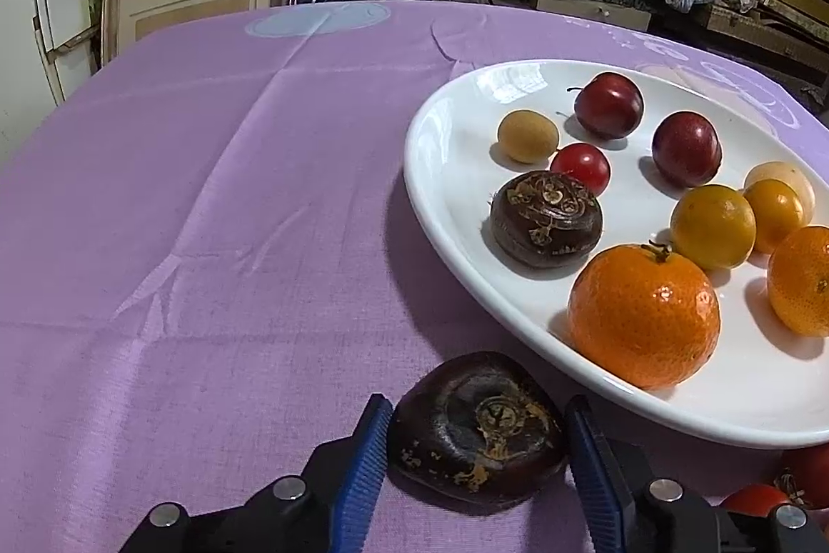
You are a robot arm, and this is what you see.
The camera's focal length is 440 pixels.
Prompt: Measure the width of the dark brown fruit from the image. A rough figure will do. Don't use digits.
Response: forty-two millimetres

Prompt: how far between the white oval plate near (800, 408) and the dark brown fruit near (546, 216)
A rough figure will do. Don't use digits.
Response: one hundred twenty-two millimetres

